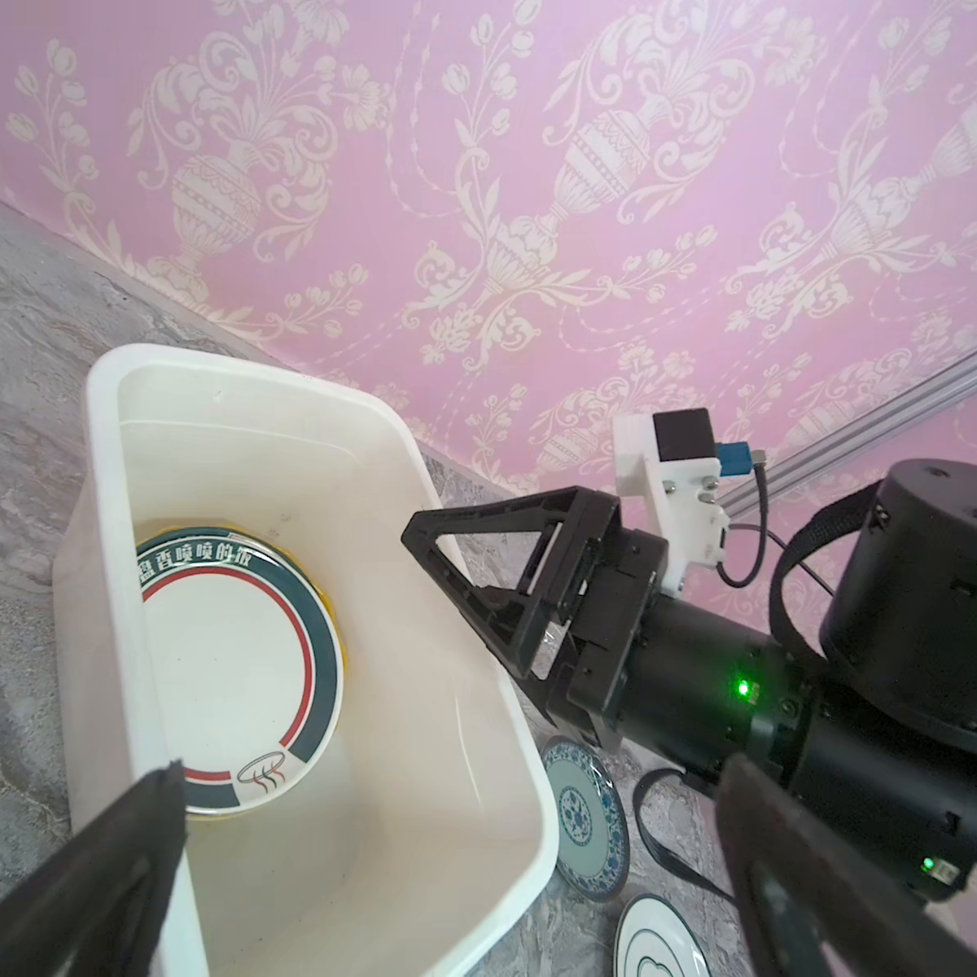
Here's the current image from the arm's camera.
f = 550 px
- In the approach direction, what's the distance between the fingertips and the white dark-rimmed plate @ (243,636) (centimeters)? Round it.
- About 26 centimeters, forward only.
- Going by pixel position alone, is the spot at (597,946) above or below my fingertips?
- In the picture, the spot at (597,946) is below the fingertips.
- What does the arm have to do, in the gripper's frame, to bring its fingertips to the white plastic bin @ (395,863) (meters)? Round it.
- The TCP reaches the white plastic bin @ (395,863) after a tool-frame translation of 0.04 meters to the left, 0.32 meters down and 0.18 meters forward.
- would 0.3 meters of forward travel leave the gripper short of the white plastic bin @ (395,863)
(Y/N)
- N.
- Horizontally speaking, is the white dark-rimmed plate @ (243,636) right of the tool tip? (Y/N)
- N.
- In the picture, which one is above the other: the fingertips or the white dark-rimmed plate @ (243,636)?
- In the picture, the white dark-rimmed plate @ (243,636) is above the fingertips.
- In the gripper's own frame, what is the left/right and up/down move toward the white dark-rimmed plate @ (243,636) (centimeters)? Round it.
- You'd move 15 centimeters to the left and 19 centimeters down.
